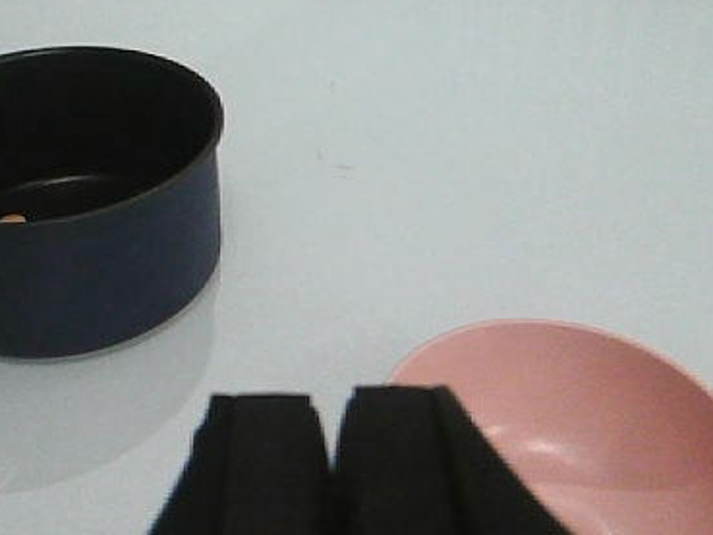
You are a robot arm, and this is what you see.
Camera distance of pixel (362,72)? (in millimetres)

692 millimetres

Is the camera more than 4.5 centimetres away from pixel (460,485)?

yes

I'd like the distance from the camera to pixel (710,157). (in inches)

24.1 inches

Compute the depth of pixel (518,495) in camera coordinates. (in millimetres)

92 millimetres

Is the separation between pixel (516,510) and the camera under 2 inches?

no

